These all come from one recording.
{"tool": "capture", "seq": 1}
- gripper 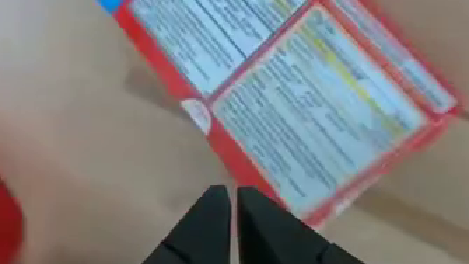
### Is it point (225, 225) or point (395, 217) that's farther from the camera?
Point (395, 217).

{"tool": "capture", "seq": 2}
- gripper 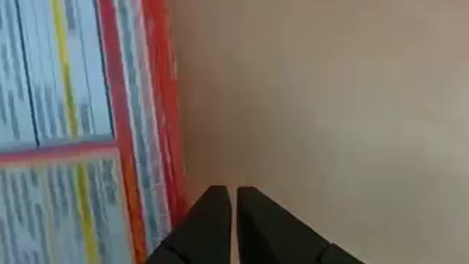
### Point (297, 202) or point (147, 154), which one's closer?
Point (147, 154).

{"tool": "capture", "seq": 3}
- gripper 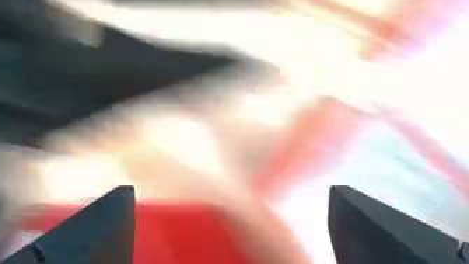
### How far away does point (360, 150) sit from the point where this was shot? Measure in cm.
19.0 centimetres.

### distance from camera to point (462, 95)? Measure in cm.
16.5 centimetres.

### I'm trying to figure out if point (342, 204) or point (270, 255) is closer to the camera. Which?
Point (342, 204).

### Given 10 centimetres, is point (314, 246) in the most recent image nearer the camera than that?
Nope.

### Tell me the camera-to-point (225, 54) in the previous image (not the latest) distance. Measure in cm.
12.0 centimetres.

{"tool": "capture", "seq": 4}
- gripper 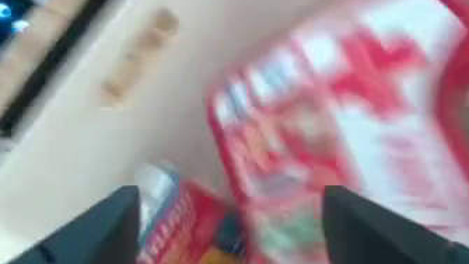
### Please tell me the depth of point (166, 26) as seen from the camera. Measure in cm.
33.9 centimetres.

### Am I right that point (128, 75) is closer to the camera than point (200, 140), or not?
Yep.

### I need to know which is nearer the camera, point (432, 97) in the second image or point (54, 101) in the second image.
Point (54, 101) in the second image.

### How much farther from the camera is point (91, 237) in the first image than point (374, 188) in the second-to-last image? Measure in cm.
3.5 centimetres.

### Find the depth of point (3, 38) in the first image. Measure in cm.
24.1 centimetres.

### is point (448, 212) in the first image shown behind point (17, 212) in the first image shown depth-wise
Nope.

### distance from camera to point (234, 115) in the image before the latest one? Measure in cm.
24.5 centimetres.

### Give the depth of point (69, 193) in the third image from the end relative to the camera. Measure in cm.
9.7 centimetres.

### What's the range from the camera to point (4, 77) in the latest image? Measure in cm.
53.7 centimetres.

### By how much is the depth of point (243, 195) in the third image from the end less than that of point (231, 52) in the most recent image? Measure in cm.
30.2 centimetres.

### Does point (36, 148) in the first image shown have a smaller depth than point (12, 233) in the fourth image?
Yep.

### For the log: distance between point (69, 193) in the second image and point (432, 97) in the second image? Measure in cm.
9.2 centimetres.

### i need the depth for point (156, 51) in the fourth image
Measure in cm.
34.1 centimetres.

